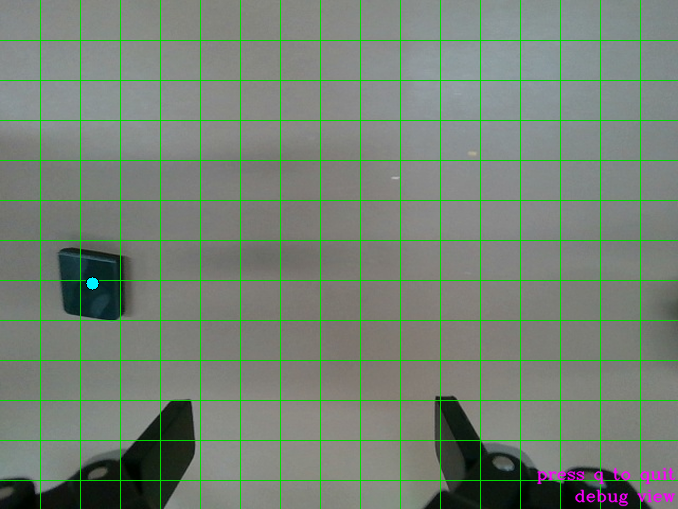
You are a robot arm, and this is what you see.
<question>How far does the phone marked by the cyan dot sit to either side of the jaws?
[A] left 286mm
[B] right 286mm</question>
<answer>A</answer>
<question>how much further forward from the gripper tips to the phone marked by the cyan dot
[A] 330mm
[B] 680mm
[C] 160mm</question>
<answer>A</answer>
